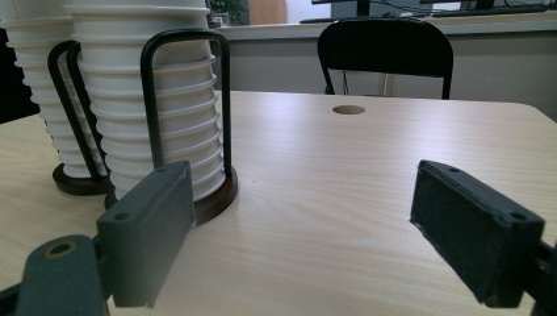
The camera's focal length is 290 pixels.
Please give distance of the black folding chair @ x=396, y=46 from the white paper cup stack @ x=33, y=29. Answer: Close to 0.882 m.
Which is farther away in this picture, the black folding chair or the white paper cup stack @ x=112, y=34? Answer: The black folding chair, by depth.
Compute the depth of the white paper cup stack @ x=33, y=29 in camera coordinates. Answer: 0.205 m or so.
